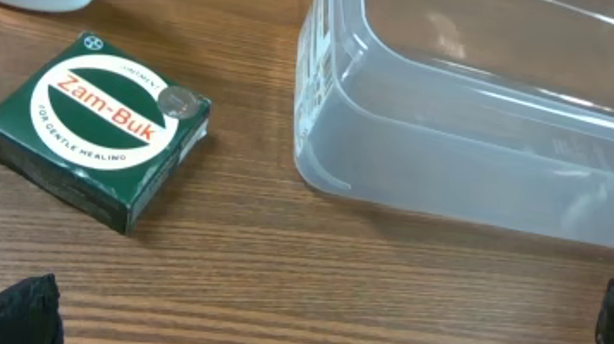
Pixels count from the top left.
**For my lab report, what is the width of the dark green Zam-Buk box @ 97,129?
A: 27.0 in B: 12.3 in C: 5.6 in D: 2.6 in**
D

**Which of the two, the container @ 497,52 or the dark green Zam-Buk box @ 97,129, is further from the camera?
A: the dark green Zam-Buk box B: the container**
B

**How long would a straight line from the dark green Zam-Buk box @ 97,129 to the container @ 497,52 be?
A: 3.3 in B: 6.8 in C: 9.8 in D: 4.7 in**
C

